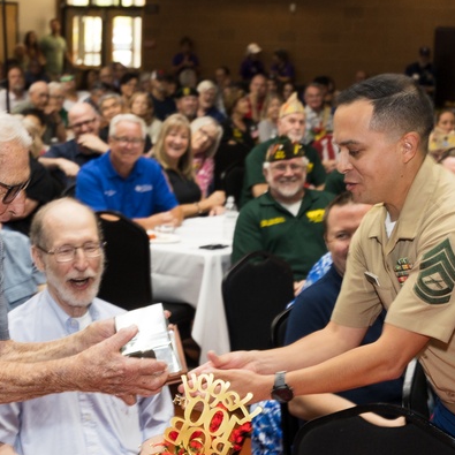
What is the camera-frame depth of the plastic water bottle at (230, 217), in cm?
720.3
